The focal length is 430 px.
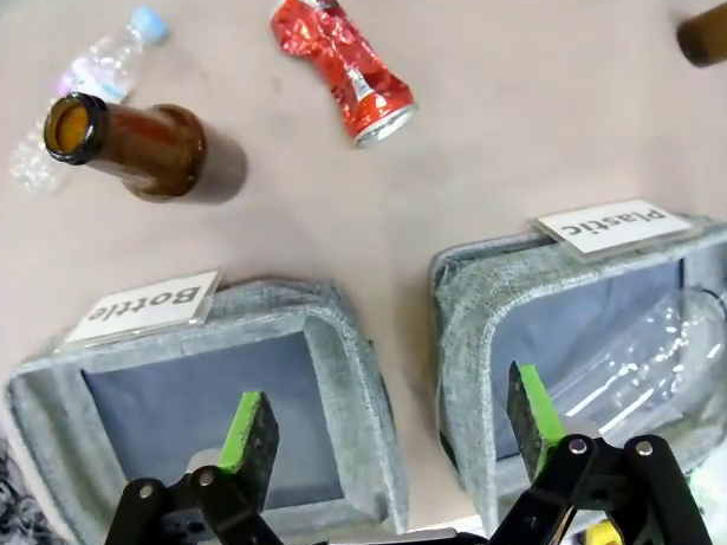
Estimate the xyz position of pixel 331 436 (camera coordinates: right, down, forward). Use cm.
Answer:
(-2.6, 13.3, 33.0)

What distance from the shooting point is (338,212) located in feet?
1.038

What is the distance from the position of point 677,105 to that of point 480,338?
334 mm

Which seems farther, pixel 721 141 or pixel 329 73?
pixel 721 141

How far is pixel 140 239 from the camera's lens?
30.9cm

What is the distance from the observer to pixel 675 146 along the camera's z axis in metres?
0.324

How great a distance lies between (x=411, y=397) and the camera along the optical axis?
1.112 feet

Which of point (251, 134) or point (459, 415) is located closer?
point (459, 415)

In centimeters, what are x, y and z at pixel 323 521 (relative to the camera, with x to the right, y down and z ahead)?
(-3.6, 22.2, 33.6)

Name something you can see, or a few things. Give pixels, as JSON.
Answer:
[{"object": "small clear bottle", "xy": [91, 72]}]

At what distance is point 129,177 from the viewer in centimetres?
17.5

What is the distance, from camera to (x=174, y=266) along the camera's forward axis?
1.030 feet

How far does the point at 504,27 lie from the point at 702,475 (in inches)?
29.12

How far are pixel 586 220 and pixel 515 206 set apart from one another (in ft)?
0.192

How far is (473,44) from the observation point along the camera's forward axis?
304 millimetres

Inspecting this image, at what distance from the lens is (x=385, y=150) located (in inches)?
12.32

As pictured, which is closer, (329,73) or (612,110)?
(329,73)

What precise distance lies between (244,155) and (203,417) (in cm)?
21.3
